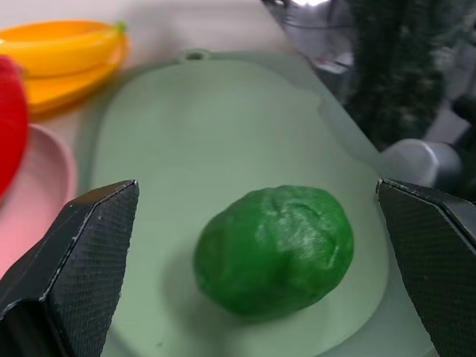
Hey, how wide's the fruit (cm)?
6.7
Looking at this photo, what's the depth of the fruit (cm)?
12.8
